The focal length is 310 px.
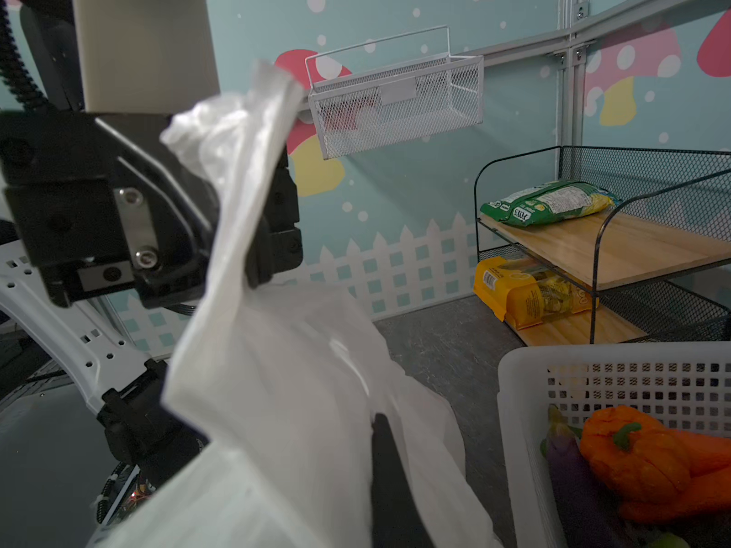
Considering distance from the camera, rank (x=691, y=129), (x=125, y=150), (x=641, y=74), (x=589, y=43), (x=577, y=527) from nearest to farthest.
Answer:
1. (x=125, y=150)
2. (x=577, y=527)
3. (x=691, y=129)
4. (x=641, y=74)
5. (x=589, y=43)

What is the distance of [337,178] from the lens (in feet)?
2.014

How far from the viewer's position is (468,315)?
23.40 inches

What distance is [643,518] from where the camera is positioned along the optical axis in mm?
262

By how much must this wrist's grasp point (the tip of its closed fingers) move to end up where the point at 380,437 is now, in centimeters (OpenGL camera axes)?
(0.3, 0.7, 1.3)

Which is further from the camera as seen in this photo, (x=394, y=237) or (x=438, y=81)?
(x=394, y=237)

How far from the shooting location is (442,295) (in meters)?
0.735

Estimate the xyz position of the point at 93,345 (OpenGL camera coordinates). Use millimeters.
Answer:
(-297, -73, -345)

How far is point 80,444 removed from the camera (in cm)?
53.0

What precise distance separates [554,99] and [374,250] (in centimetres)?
46.1

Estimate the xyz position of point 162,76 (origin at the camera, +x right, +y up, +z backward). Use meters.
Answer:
(-0.074, 0.068, -0.111)

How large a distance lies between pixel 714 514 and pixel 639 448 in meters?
0.069

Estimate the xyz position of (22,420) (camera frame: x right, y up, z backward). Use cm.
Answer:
(-67.4, -26.9, -62.7)

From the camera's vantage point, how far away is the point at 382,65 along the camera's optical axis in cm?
54.8

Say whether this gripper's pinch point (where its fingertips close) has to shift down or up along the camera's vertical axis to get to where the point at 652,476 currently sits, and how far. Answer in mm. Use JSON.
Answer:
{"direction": "down", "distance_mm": 101}

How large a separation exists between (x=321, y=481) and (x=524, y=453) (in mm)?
242

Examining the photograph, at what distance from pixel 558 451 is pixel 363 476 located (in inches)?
11.86

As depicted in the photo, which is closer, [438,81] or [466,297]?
[438,81]

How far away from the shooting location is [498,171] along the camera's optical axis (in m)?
0.640

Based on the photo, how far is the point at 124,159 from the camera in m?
0.095

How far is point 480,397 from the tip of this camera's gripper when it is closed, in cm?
38.4

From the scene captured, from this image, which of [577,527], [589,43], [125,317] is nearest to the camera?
[577,527]

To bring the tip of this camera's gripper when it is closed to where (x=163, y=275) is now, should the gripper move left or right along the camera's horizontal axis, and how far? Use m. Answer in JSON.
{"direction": "left", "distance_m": 0.068}

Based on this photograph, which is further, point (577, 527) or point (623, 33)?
point (623, 33)

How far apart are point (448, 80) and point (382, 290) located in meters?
0.417

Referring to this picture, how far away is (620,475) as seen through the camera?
0.829 ft

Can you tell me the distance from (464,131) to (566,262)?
0.363 meters
